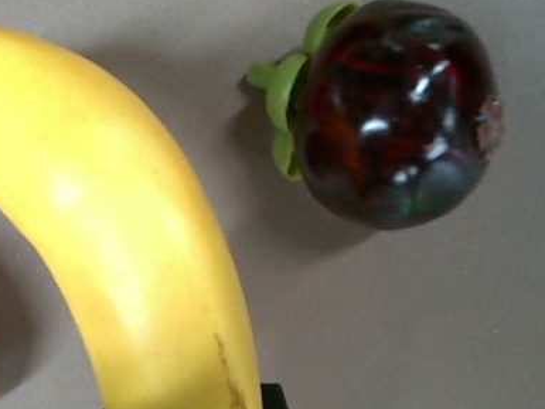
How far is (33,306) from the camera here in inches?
7.98

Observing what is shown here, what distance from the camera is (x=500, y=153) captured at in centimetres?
19.2

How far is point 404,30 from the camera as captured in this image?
5.40 inches

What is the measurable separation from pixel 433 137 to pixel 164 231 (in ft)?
0.229

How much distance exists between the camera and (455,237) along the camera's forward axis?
197mm

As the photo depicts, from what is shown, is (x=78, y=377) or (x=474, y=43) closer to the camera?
(x=474, y=43)

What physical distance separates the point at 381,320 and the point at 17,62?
0.148m

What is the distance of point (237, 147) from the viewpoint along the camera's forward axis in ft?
0.627

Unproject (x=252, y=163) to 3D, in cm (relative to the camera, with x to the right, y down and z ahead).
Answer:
(-0.7, -1.4, 19.2)

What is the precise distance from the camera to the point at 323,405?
20.9 centimetres

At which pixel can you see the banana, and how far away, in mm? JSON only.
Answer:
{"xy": [130, 290], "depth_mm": 110}

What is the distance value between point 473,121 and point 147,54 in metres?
0.107

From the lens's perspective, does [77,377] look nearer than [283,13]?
No

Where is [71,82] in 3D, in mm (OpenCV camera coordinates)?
(-42, -26, 114)

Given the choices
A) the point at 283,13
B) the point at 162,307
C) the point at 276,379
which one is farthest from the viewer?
the point at 276,379

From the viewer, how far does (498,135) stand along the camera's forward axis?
145 mm

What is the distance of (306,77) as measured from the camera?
0.499ft

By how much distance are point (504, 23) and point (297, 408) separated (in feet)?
0.505
